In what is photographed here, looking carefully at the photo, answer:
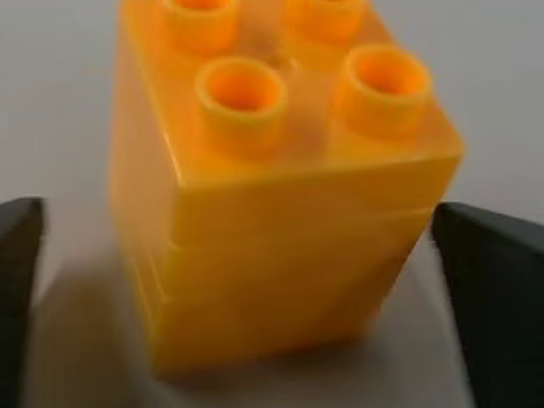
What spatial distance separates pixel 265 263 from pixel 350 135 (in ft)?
0.06

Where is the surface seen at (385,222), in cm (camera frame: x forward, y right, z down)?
(8.4, 1.2, 0.2)

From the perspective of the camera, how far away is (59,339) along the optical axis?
96mm

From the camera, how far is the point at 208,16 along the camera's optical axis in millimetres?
86

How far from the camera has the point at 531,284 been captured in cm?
8.4

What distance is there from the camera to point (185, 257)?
0.263ft

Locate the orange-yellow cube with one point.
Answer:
(276, 154)

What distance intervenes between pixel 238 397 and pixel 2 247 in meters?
0.03

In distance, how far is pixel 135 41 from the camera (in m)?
0.09

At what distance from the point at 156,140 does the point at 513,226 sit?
0.04 metres

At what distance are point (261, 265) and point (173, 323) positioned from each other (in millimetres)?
13

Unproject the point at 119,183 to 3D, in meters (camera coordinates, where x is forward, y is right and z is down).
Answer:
(0.102, -0.021, -0.003)

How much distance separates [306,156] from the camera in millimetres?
76

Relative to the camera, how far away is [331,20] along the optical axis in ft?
0.29

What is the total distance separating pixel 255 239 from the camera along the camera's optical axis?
0.264 feet
